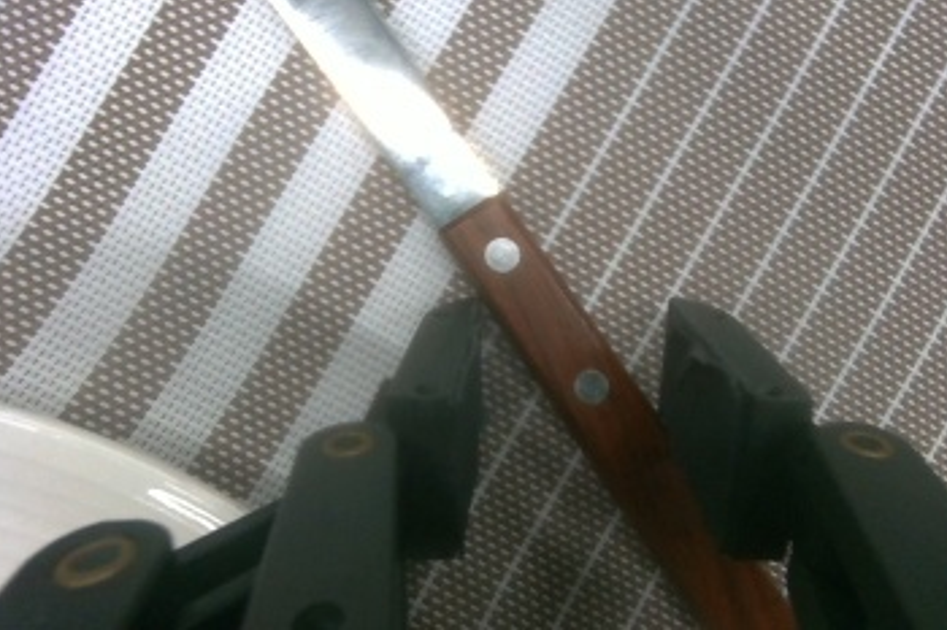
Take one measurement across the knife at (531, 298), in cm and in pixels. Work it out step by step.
Real size ~ 1.3 cm
Opposite edges: (500, 321), (560, 279)
Size in pixels = sqrt((560 - 500)**2 + (321 - 279)**2) = 73 px
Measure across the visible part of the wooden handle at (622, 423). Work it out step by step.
Real size ~ 1.2 cm
Opposite edges: (584, 450), (649, 405)
Size in pixels = sqrt((649 - 584)**2 + (450 - 405)**2) = 79 px
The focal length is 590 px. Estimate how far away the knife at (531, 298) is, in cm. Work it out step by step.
Distance from the camera = focal length * real size / size in pixels = 590 * 1.3 / 73 = 10.5 cm
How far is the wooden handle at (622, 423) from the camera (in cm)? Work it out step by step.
Distance from the camera = focal length * real size / size in pixels = 590 * 1.2 / 79 = 9.0 cm
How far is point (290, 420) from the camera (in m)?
0.111
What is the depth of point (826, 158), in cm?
12.1
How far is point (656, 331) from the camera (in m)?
0.118
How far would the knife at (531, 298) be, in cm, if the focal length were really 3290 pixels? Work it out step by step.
Distance from the camera = focal length * real size / size in pixels = 3290 * 1.3 / 73 = 58.6 cm
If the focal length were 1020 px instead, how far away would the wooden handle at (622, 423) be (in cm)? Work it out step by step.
Distance from the camera = focal length * real size / size in pixels = 1020 * 1.2 / 79 = 15.5 cm
